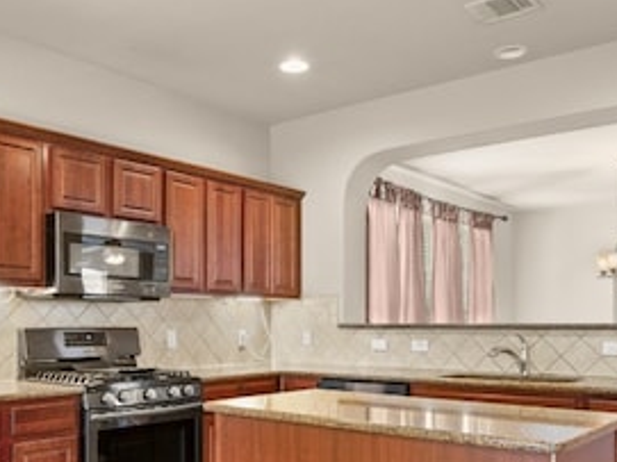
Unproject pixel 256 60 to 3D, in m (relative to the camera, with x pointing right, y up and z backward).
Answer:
(-0.33, 1.01, -4.48)

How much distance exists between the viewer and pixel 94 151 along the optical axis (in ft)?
13.2

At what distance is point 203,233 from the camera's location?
15.4 feet

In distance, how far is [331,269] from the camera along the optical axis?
17.8ft

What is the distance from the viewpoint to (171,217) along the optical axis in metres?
4.49

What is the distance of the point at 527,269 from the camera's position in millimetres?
10297

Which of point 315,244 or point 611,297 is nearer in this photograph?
point 315,244

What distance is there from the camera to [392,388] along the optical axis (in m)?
4.32

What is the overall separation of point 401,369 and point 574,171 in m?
3.96

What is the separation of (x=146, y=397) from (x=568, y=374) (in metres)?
2.47

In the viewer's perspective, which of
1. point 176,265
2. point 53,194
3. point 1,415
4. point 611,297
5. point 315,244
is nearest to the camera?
point 1,415

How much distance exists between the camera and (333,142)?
5515mm

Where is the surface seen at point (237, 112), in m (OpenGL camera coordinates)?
(-0.54, 0.87, -5.53)

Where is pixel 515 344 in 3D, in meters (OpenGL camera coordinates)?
(1.30, -0.73, -4.59)

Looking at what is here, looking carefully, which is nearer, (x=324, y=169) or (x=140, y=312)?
(x=140, y=312)

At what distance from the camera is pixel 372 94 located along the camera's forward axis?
17.0 ft

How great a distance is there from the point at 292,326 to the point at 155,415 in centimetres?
192

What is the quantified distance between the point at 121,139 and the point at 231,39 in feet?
3.26

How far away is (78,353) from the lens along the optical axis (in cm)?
406

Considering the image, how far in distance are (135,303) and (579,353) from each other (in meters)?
2.71

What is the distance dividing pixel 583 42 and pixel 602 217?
19.9ft

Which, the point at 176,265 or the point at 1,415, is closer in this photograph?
the point at 1,415

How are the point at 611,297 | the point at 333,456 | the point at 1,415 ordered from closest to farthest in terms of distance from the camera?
the point at 333,456
the point at 1,415
the point at 611,297
